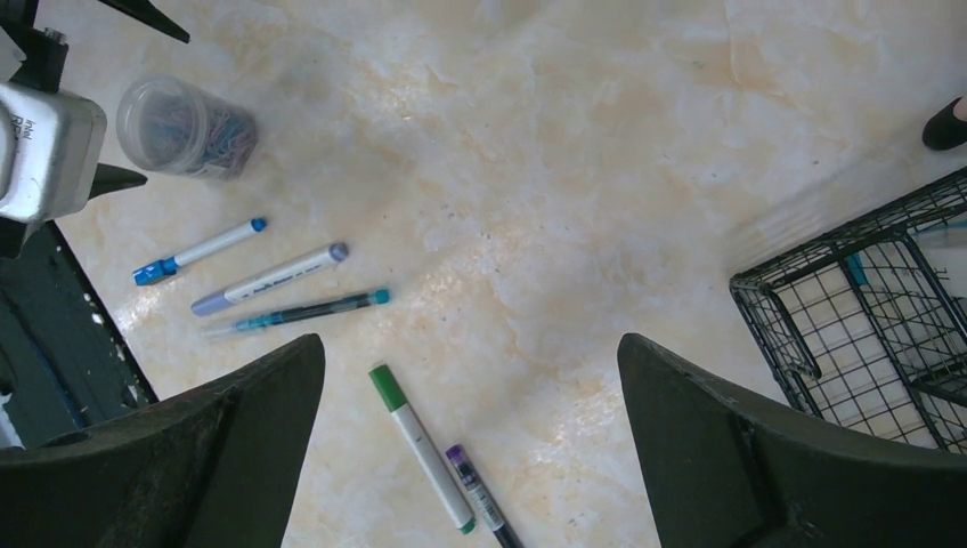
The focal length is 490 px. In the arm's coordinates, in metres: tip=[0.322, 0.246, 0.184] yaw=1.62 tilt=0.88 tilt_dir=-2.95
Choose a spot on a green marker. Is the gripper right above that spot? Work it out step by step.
Green marker: at (445, 485)
Going straight down, the gripper lands at: (518, 310)
Offset right in the image: about -0.047 m
Offset up in the image: about -0.115 m
Image right, in the arm's axes = (cos(yaw), sin(yaw)) = (cos(1.62), sin(1.62)) = (-0.049, 0.999)
Image up, in the arm's axes = (-sin(yaw), cos(yaw)) = (-0.999, -0.049)
Move = offset right * image right + offset up * image up = -0.047 * (-0.049, 0.999) + (-0.115) * (-0.999, -0.049) = (0.117, -0.041) m
Target = tip + move = (0.322, 0.246) + (0.117, -0.041) = (0.439, 0.205) m
Length of the move = sqrt(0.117^2 + (-0.041)^2) = 0.124 m
Lined up (within 0.02 m)? 0.124 >= 0.02, so no
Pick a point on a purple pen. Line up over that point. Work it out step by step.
Purple pen: at (457, 457)
Going straight down, the gripper lands at: (518, 310)
Offset right in the image: about -0.039 m
Offset up in the image: about -0.096 m
Image right, in the arm's axes = (cos(yaw), sin(yaw)) = (cos(1.62), sin(1.62)) = (-0.049, 0.999)
Image up, in the arm's axes = (-sin(yaw), cos(yaw)) = (-0.999, -0.049)
Move = offset right * image right + offset up * image up = -0.039 * (-0.049, 0.999) + (-0.096) * (-0.999, -0.049) = (0.098, -0.034) m
Target = tip + move = (0.322, 0.246) + (0.098, -0.034) = (0.420, 0.212) m
Length of the move = sqrt(0.098^2 + (-0.034)^2) = 0.104 m
Lined up already (within 0.02 m)? 0.104 >= 0.02, so no
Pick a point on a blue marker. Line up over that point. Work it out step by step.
Blue marker: at (159, 271)
Going straight down, the gripper lands at: (518, 310)
Offset right in the image: about -0.257 m
Offset up in the image: about 0.024 m
Image right, in the arm's axes = (cos(yaw), sin(yaw)) = (cos(1.62), sin(1.62)) = (-0.049, 0.999)
Image up, in the arm's axes = (-sin(yaw), cos(yaw)) = (-0.999, -0.049)
Move = offset right * image right + offset up * image up = -0.257 * (-0.049, 0.999) + 0.024 * (-0.999, -0.049) = (-0.011, -0.258) m
Target = tip + move = (0.322, 0.246) + (-0.011, -0.258) = (0.311, -0.012) m
Length of the move = sqrt((-0.011)^2 + (-0.258)^2) = 0.258 m
Lined up already (within 0.02 m)? 0.258 >= 0.02, so no
